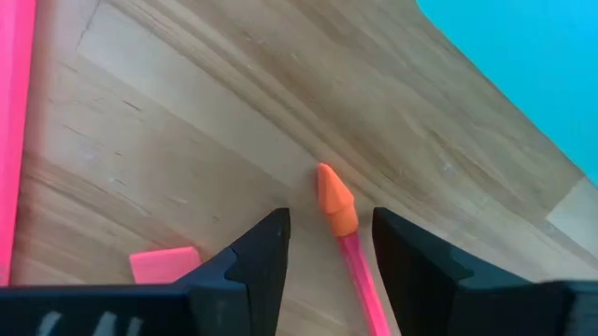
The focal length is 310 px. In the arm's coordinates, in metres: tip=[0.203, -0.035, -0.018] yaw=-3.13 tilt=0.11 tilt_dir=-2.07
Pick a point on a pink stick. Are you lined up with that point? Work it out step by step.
Pink stick: pixel (356, 259)
Where the gripper would land: (333, 220)
Offset right in the image ≈ 0.009 m
Offset up in the image ≈ -0.016 m
Image right, in the arm's axes = (cos(yaw), sin(yaw)) = (cos(-3.13), sin(-3.13)) = (-1.000, -0.012)
Image up, in the arm's axes = (-sin(yaw), cos(yaw)) = (0.012, -1.000)
Move = offset right × image right + offset up × image up = 0.009 × (-1.000, -0.012) + (-0.016) × (0.012, -1.000) = (-0.009, 0.016) m
Target = tip + move = (0.203, -0.035) + (-0.009, 0.016) = (0.194, -0.019) m
Distance to move = √((-0.009)² + 0.016²) = 0.018 m
Lined up (within 0.02 m)? 0.018 < 0.02, so yes
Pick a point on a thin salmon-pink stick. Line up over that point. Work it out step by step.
Thin salmon-pink stick: pixel (20, 63)
Where the gripper would land: (333, 220)
Offset right in the image ≈ -0.092 m
Offset up in the image ≈ 0.053 m
Image right, in the arm's axes = (cos(yaw), sin(yaw)) = (cos(-3.13), sin(-3.13)) = (-1.000, -0.012)
Image up, in the arm's axes = (-sin(yaw), cos(yaw)) = (0.012, -1.000)
Move = offset right × image right + offset up × image up = -0.092 × (-1.000, -0.012) + 0.053 × (0.012, -1.000) = (0.093, -0.052) m
Target = tip + move = (0.203, -0.035) + (0.093, -0.052) = (0.296, -0.087) m
Distance to move = √(0.093² + (-0.052)²) = 0.107 m
Already lined up (within 0.02 m)? 0.107 ≥ 0.02, so no
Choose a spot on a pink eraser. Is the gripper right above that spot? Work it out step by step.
Pink eraser: pixel (161, 266)
Where the gripper would land: (333, 220)
Offset right in the image ≈ -0.062 m
Offset up in the image ≈ -0.015 m
Image right, in the arm's axes = (cos(yaw), sin(yaw)) = (cos(-3.13), sin(-3.13)) = (-1.000, -0.012)
Image up, in the arm's axes = (-sin(yaw), cos(yaw)) = (0.012, -1.000)
Move = offset right × image right + offset up × image up = -0.062 × (-1.000, -0.012) + (-0.015) × (0.012, -1.000) = (0.062, 0.016) m
Target = tip + move = (0.203, -0.035) + (0.062, 0.016) = (0.265, -0.019) m
Distance to move = √(0.062² + 0.016²) = 0.064 m
Lined up (within 0.02 m)? 0.064 ≥ 0.02, so no
